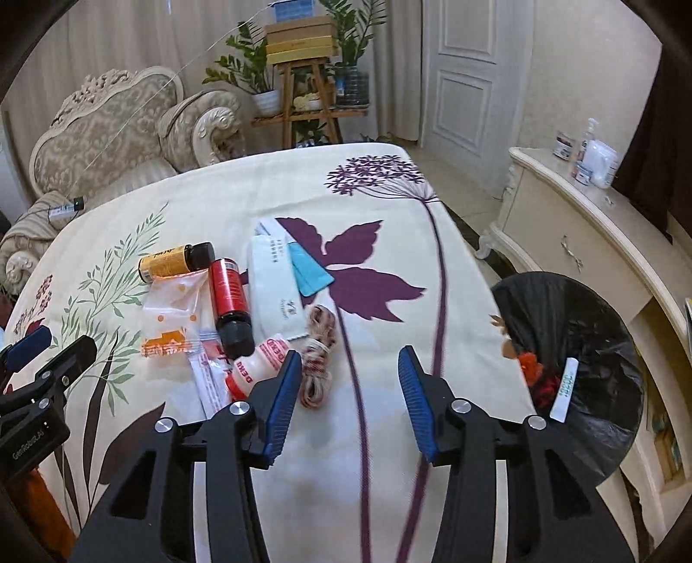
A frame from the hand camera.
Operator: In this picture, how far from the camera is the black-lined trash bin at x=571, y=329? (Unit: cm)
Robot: Roughly 28.4 centimetres.
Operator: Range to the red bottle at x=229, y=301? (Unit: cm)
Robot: Approximately 15.0 centimetres.
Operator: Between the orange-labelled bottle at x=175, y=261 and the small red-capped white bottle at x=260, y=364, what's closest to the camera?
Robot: The nearer one is the small red-capped white bottle.
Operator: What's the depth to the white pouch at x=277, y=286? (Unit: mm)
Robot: Approximately 168 millimetres.
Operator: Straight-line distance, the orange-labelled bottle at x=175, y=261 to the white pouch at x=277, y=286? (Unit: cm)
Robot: It comes to 9.7 centimetres.
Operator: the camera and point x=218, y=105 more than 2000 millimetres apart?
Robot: no
